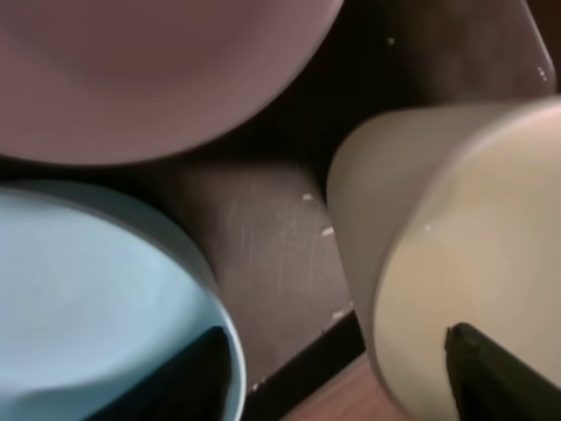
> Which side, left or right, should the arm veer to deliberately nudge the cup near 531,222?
Right
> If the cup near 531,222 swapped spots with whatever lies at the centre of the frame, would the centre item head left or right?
Right
